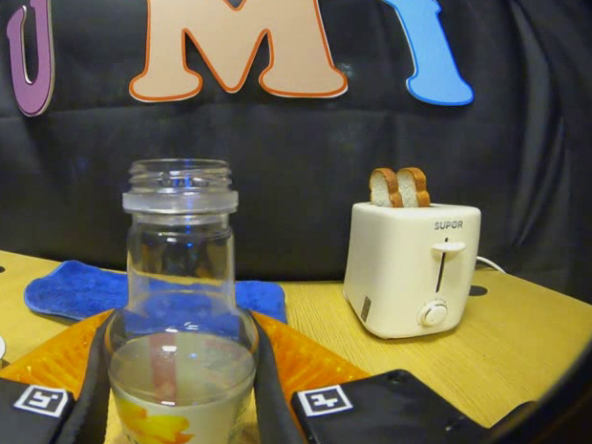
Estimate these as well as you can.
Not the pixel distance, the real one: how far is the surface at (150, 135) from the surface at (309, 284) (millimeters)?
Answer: 420 mm
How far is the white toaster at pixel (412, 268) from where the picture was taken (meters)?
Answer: 0.315 m
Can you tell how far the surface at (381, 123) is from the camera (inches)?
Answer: 19.6 in
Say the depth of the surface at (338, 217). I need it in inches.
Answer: 20.8 in
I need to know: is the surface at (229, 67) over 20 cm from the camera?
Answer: yes
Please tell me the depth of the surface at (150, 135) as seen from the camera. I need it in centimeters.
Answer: 44.6 cm
